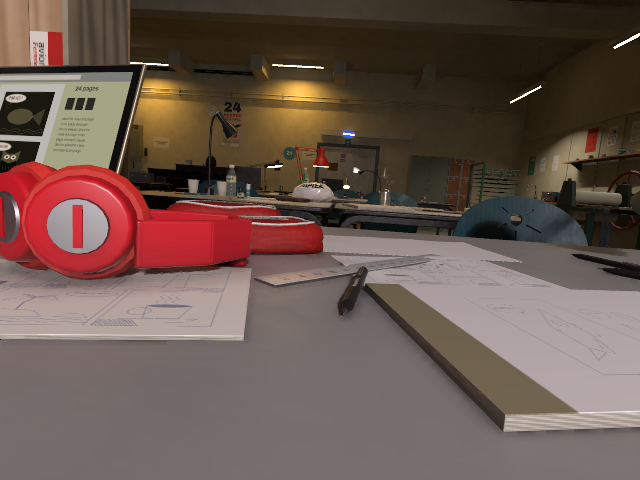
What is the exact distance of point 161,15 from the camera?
6.137m

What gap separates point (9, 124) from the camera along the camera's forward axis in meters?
0.619

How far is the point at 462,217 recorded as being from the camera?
4.135ft

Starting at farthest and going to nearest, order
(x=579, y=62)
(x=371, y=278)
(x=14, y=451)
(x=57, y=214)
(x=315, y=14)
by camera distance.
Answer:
(x=579, y=62) > (x=315, y=14) > (x=371, y=278) > (x=57, y=214) > (x=14, y=451)

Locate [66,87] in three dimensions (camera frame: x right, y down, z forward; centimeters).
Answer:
(-40.3, -24.2, 60.6)

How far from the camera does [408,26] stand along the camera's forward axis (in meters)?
5.916

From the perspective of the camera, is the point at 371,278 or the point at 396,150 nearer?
the point at 371,278

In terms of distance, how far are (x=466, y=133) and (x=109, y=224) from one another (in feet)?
33.866

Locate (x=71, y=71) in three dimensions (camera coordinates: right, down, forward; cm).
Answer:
(-39.8, -27.0, 61.2)

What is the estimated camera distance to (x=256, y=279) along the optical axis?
331mm

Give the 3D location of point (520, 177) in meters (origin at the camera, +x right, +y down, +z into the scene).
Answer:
(4.930, -1.537, 9.384)

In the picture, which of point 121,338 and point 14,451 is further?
point 121,338

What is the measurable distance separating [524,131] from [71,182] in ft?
35.405

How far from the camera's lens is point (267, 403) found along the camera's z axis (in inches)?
5.77

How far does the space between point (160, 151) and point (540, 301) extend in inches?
428.92

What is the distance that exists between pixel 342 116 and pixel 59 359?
999.2 centimetres

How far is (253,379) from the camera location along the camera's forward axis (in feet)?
0.537

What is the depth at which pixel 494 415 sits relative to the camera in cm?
14.4

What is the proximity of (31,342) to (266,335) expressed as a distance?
113mm

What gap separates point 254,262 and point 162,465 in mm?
305

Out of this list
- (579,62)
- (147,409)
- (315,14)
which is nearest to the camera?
(147,409)

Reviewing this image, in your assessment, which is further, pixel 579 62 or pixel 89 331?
pixel 579 62

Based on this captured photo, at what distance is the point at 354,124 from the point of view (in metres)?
9.630
